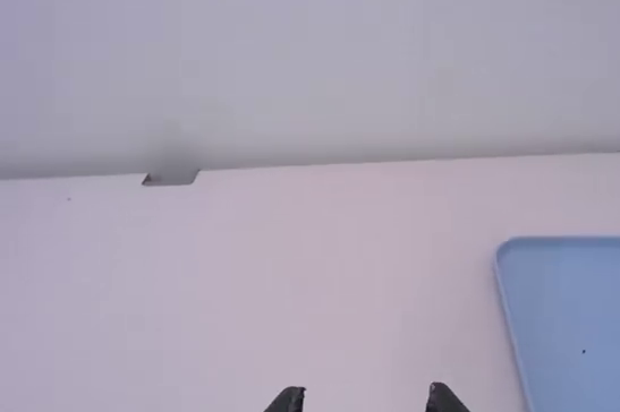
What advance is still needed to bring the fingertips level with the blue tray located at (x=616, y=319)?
226 mm
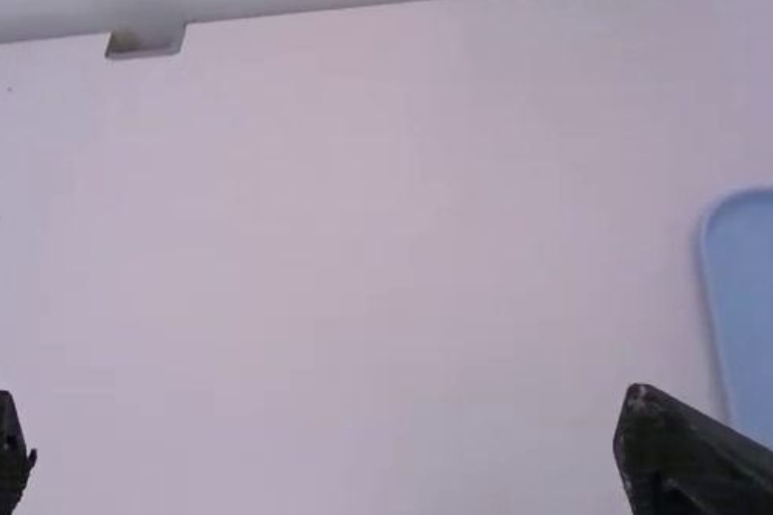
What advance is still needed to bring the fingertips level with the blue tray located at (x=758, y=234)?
206 mm
